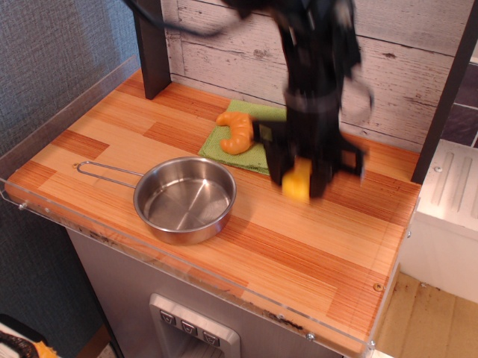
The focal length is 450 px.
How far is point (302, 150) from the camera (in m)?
0.367
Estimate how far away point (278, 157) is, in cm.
38.7
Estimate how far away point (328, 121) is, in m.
0.361
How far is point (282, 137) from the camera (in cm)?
37.6
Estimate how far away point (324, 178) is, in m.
0.375
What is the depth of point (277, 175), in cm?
40.4
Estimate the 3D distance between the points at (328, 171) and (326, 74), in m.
0.086
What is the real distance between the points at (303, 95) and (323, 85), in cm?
1.9
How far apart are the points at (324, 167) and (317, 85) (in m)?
0.082
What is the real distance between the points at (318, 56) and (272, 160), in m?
0.108
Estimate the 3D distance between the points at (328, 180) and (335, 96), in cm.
7.2
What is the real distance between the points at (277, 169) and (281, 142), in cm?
2.5
